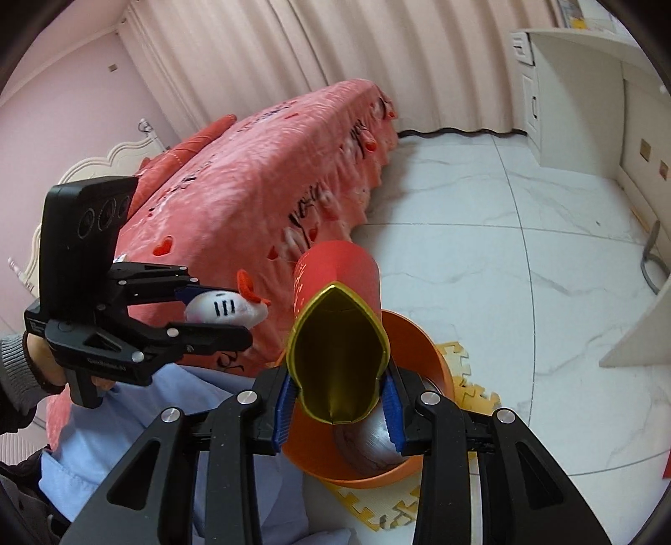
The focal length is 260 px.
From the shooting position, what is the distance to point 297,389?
0.099 m

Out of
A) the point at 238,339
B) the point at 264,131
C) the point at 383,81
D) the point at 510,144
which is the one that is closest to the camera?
the point at 238,339

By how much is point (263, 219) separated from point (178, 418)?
19.31 inches

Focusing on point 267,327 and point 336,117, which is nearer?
point 267,327

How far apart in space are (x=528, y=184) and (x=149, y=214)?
1.468 meters

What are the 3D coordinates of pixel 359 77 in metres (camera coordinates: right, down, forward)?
(0.154, -1.288, 1.217)

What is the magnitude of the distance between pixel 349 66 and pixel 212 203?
4.695ft

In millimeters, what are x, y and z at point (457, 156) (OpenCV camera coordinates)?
(667, -697, 1160)

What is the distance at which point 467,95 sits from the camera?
1.075 meters

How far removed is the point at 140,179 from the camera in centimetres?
101.6

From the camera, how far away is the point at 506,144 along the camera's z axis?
110.4 cm

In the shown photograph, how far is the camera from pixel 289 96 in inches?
57.23

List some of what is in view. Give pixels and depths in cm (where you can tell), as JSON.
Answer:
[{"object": "pink bed", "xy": [273, 167], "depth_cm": 51.9}, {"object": "red tube", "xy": [339, 335]}]

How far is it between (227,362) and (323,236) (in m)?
0.425

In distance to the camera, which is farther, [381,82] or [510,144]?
[381,82]

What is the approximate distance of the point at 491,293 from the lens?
0.646m

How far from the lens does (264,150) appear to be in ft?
1.751

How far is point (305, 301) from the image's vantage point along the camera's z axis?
10.5 cm
